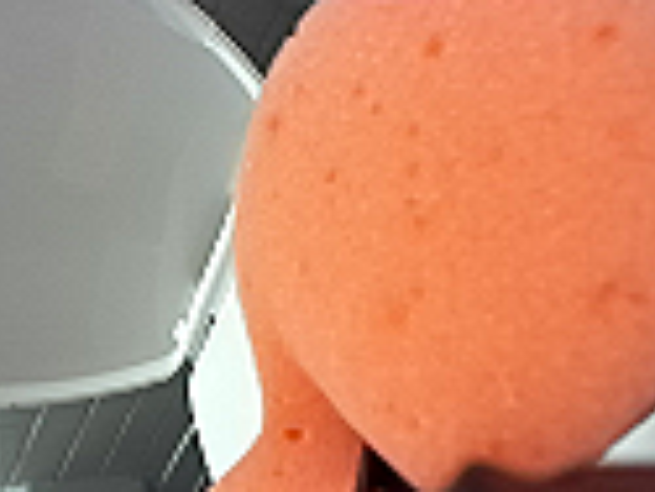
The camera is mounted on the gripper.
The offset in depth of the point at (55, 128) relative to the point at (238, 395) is -6.5cm.
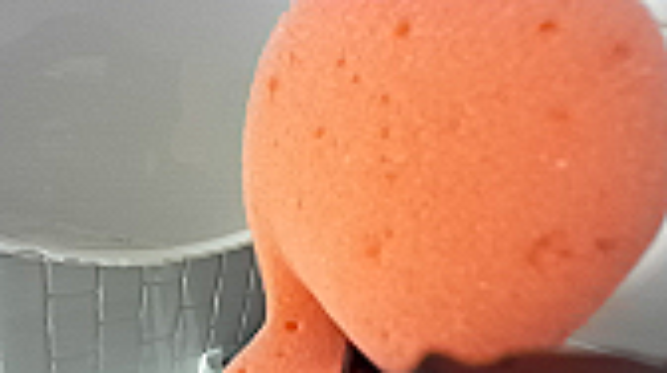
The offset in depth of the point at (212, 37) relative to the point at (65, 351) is -31.8cm.
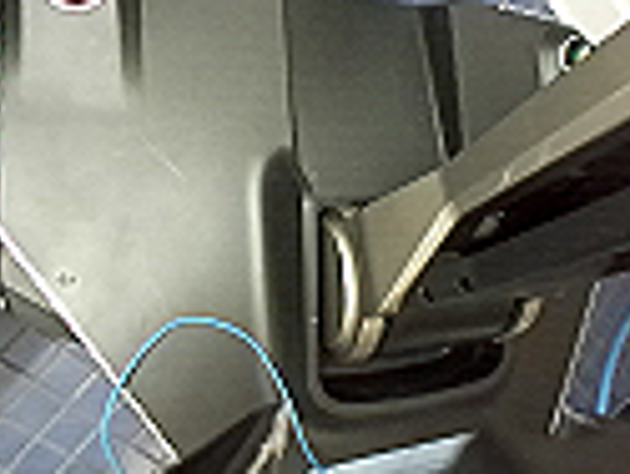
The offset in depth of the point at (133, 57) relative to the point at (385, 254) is 7.5cm.
